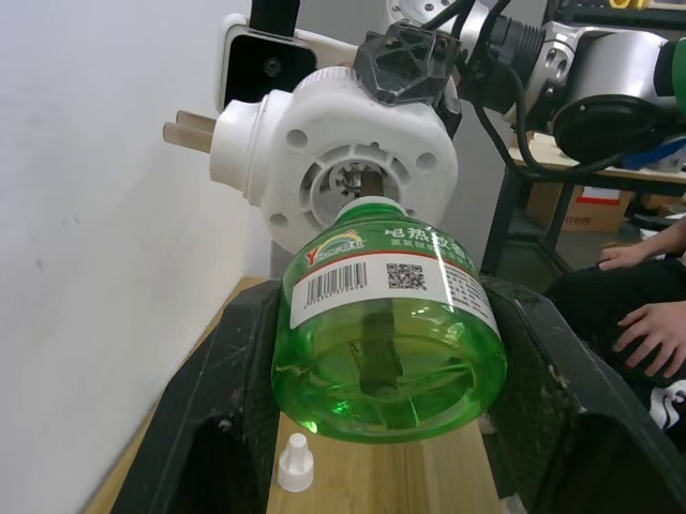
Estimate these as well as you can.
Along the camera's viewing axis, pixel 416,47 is 12.5 cm out.
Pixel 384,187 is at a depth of 12.6 cm.
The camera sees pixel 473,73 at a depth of 26.3 cm.
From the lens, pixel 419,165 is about 12.2 cm away.
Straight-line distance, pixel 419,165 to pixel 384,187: 1.2 cm.
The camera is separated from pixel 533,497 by 6.6 cm.
